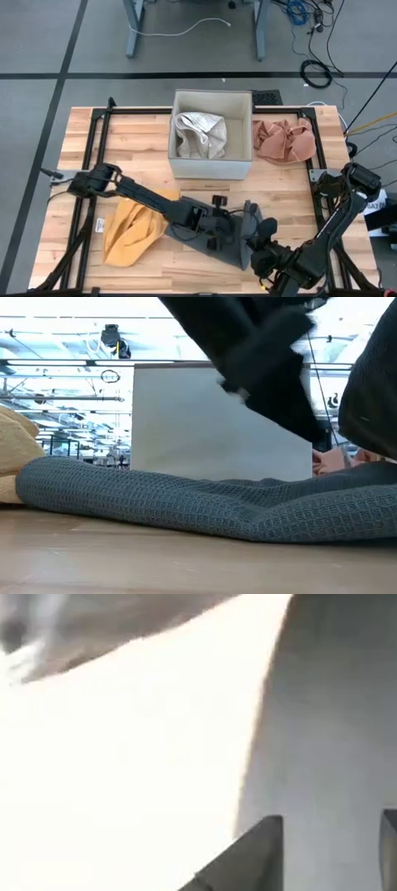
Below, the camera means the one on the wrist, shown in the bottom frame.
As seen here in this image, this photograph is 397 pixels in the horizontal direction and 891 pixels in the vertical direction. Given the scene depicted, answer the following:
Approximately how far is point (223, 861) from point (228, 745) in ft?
0.378

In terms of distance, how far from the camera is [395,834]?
0.089 meters

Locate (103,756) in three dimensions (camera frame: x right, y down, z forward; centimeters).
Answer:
(-3.9, 0.6, 21.8)

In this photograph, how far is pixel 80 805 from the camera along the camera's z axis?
213 mm

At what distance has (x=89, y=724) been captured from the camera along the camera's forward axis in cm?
22.8

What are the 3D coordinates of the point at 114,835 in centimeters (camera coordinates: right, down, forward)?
(-3.2, 3.7, 20.1)

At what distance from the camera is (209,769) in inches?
7.58

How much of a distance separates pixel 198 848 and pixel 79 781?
0.215 ft

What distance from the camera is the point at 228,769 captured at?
188 millimetres

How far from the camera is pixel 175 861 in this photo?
7.24 inches

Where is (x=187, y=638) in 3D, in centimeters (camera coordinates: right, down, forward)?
(-0.4, -4.6, 22.3)

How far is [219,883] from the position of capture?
7.1 centimetres

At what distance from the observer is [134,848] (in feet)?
0.637

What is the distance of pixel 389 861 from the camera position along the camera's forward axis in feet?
0.311

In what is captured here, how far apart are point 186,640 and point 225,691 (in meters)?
0.035
